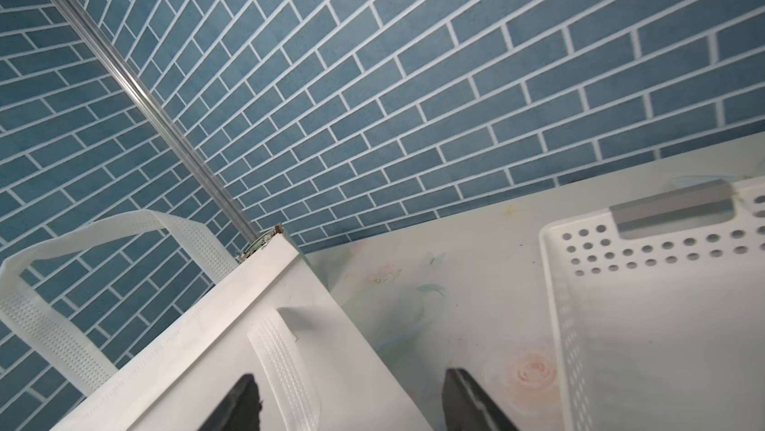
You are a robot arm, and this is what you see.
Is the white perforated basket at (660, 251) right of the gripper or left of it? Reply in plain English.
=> With respect to the fingers, the white perforated basket at (660, 251) is located on the right.
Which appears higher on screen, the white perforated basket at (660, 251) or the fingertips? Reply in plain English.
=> In the frame, the white perforated basket at (660, 251) appears higher than the fingertips.
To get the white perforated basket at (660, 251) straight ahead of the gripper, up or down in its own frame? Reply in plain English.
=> To aim directly at the white perforated basket at (660, 251), the end effector must shift, in its own frame, down.
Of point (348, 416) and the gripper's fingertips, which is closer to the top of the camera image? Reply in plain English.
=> The gripper's fingertips are closer to the top edge than point (348, 416).
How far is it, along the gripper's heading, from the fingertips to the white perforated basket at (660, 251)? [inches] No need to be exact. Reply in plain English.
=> In the pointing direction, the distance still to close between the jaws and the white perforated basket at (660, 251) is 8 inches.
